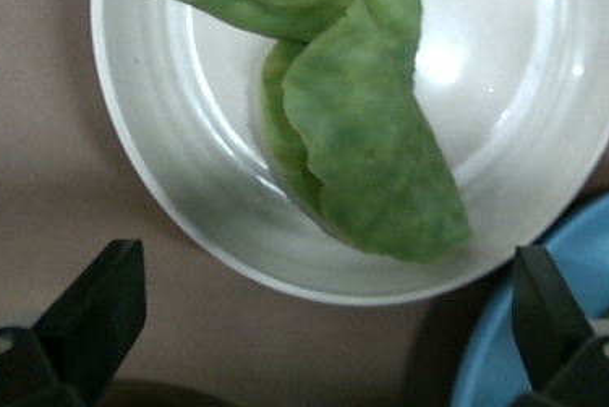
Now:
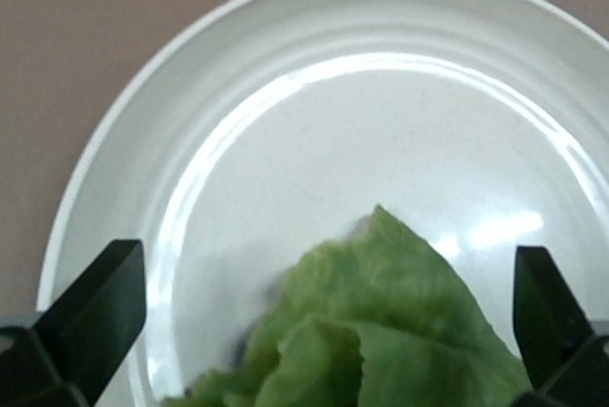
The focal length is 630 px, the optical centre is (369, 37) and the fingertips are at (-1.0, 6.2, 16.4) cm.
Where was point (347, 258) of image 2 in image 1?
out of view
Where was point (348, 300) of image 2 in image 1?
out of view
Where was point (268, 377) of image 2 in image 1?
out of view
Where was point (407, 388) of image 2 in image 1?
[354, 55]
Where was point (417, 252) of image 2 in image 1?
out of view
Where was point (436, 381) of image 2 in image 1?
[372, 67]
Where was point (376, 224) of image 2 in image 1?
out of view
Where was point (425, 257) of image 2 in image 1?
out of view
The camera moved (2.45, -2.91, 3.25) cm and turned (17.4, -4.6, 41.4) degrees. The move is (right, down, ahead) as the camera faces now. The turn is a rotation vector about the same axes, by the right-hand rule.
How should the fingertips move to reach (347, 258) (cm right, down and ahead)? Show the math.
In image 1: out of view, so can't triangulate
Depth ≈ 16.9 cm
Right of the camera = (x − centre x) × depth / focal length = (347 − 369) × 16.9 / 630 = -0.6 cm
Down from the camera = (y − centre y) × depth / focal length = (258 − 37) × 16.9 / 630 = 5.9 cm
Offset = (right, down, depth) − fingertips = (-0.6, 5.9, 16.9) − (-1.0, 6.2, 16.4) = (0.4, -0.3, 0.5) cm
If I closed now, would that point be between the fingertips? yes
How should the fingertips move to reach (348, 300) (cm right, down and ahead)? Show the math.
In image 1: out of view, so can't triangulate
Depth ≈ 16.3 cm
Right of the camera = (x − centre x) × depth / focal length = (348 − 369) × 16.3 / 630 = -0.5 cm
Down from the camera = (y − centre y) × depth / focal length = (300 − 37) × 16.3 / 630 = 6.8 cm
Offset = (right, down, depth) − fingertips = (-0.5, 6.8, 16.3) − (-1.0, 6.2, 16.4) = (0.5, 0.6, -0.1) cm
If I closed now, would that point be between the fingertips? yes
